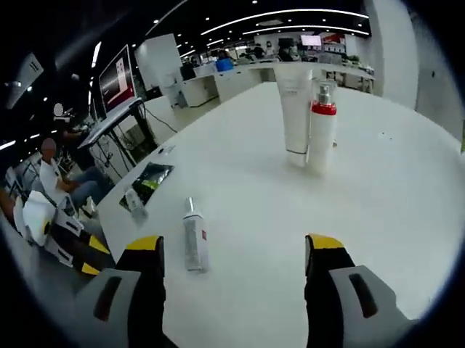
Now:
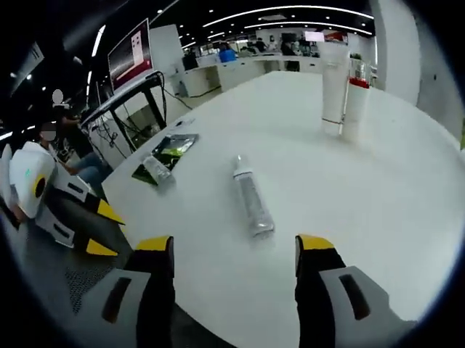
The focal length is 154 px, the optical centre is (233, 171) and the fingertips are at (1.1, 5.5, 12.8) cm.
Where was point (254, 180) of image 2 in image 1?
[198, 224]
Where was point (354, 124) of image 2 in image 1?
[320, 155]
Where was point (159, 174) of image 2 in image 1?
[135, 208]
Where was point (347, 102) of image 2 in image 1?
[311, 131]
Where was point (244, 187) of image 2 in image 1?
[188, 229]
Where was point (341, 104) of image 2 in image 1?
[305, 133]
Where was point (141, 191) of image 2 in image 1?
[124, 219]
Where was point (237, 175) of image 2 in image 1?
[185, 218]
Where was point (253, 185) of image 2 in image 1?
[194, 229]
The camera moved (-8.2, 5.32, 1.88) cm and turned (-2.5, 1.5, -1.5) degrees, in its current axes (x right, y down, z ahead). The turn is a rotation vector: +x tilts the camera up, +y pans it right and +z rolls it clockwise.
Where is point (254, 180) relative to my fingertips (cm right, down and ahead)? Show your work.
Match in image 1: (198, 224)
Lens distortion: small
With the camera's turn undone = (198, 224) rotated by (2.5, -1.5, 1.5) degrees = (193, 216)
Shift in x = 193 − 254 = -61 px
Pixels from centre = 193 − 233 = -40 px
Depth = (focal length × move right − pixels from centre × move ahead) ÷ shift = (154 × (-8.2) − (-40) × 1.88) ÷ (-61) = (-1262.8 − (-75.2)) ÷ (-61) = -1187.6 ÷ (-61) = 19.5 cm
Right of the camera = (x − centre x) × depth ÷ focal length = (254 − 233) × 19.5 ÷ 154 = 2.7 cm
Down from the camera = (y − centre y) × depth ÷ focal length = (180 − 171) × 19.5 ÷ 154 = 1.1 cm
Offset = (right, down, depth) − fingertips = (2.7, 1.1, 19.5) − (1.1, 5.5, 12.8) = (1.6, -4.4, 6.7) cm
Between the fingers? no
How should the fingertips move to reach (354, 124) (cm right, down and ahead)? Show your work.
Match in image 1: (320, 155)
Lens distortion: too large to triangulate
Depth ≈ 20.3 cm
Right of the camera ≈ 21.7 cm
Down from the camera ≈ -8.4 cm
Offset = (right, down, depth) − fingertips = (21.7, -8.4, 20.3) − (1.1, 5.5, 12.8) = (20.6, -13.9, 7.5) cm
Between the fingers? no
